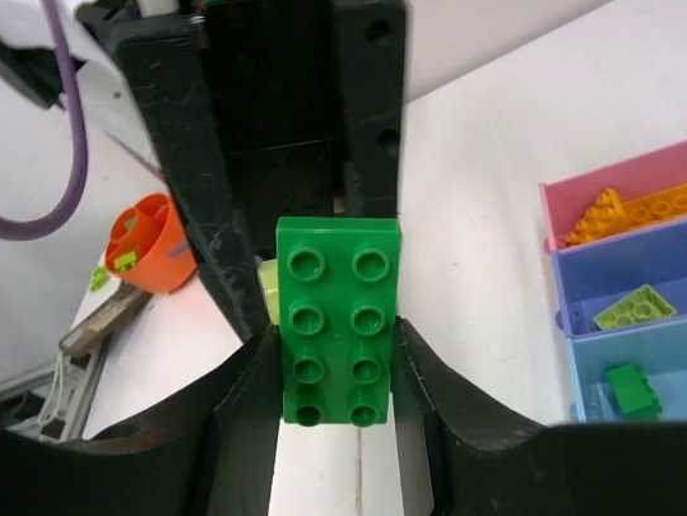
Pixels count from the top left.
In this picture, how far from the camera is point (222,325)?
Answer: 27.0 in.
How much distance separates the camera from point (292,298)?
Answer: 5.2 in.
Which is more close to camera, point (323,106) or point (384,261)?
Answer: Point (384,261).
Tell me how far into the scene point (662,176) sits, measured from the camera.
Answer: 15.6 in.
camera to point (87,433) distance pls
Answer: 28.3 in.
Estimate how far from the lens point (65,283) is.
Answer: 45.4 in.
